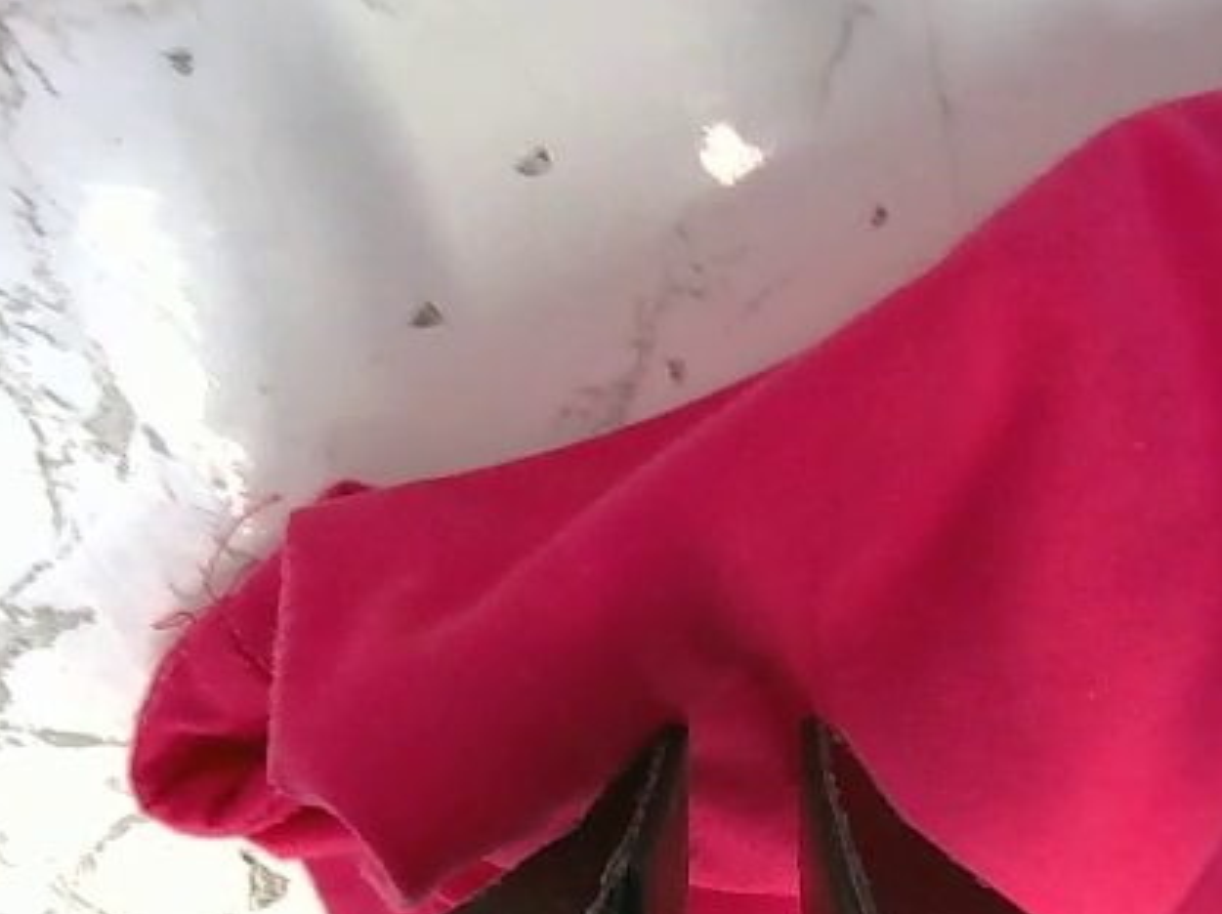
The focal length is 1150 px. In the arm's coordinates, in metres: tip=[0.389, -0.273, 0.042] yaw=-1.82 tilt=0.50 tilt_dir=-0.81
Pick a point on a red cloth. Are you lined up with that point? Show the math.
Red cloth: pixel (1188, 540)
Where the gripper would land: (739, 754)
Offset right in the picture ≈ 0.059 m
Offset up in the picture ≈ 0.024 m
Picture right, in the arm's axes = (cos(yaw), sin(yaw)) = (cos(-1.82), sin(-1.82)) = (-0.247, -0.969)
Picture up, in the arm's axes = (-sin(yaw), cos(yaw)) = (0.969, -0.247)
Move = offset right · picture right + offset up · picture up = 0.059 · (-0.247, -0.969) + 0.024 · (0.969, -0.247) = (0.009, -0.063) m
New position = tip + move = (0.389, -0.273) + (0.009, -0.063) = (0.398, -0.336) m
Length of the move = √(0.009² + (-0.063)²) = 0.064 m
Lined up (within 0.02 m)? 0.064 ≥ 0.02, so no
